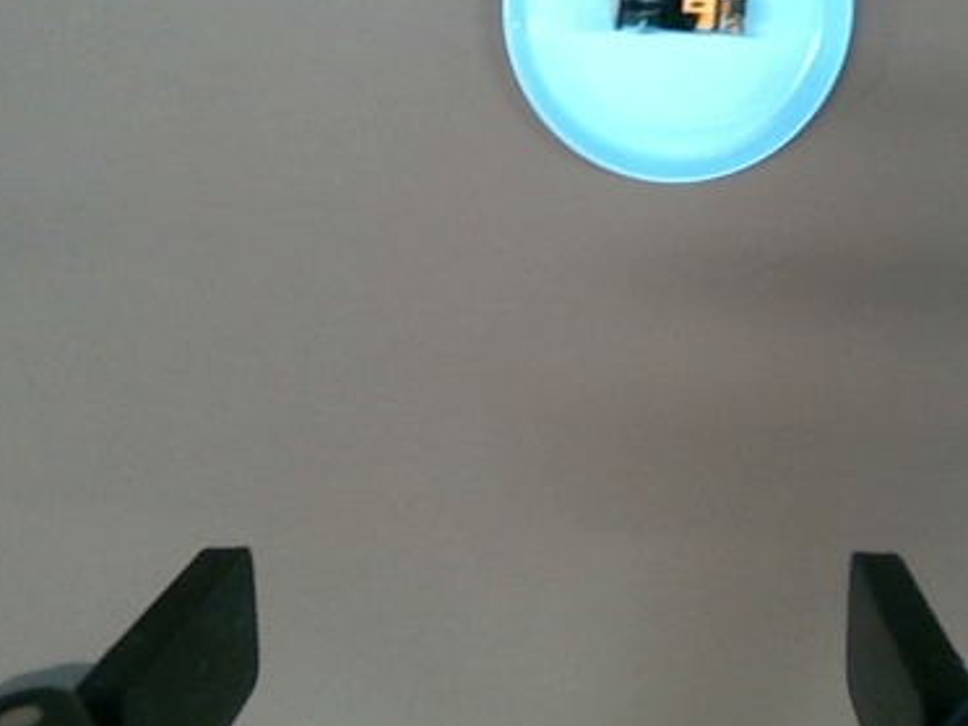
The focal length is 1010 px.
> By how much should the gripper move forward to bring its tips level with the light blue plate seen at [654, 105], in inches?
16.1 inches
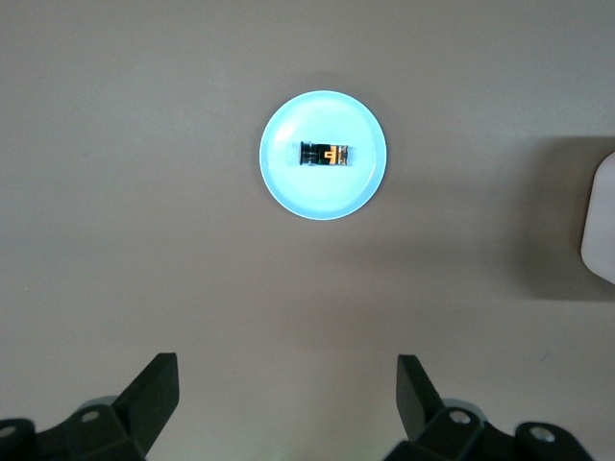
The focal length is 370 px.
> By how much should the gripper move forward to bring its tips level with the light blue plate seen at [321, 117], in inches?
15.6 inches
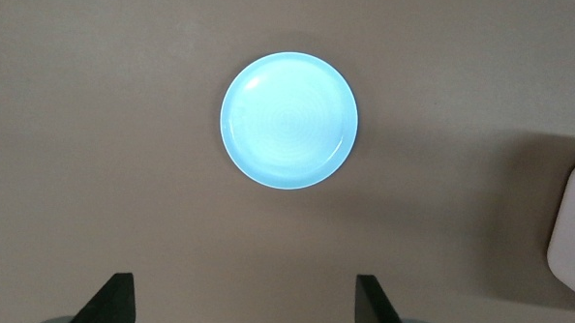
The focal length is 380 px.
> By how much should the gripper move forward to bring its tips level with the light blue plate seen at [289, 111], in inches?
14.2 inches
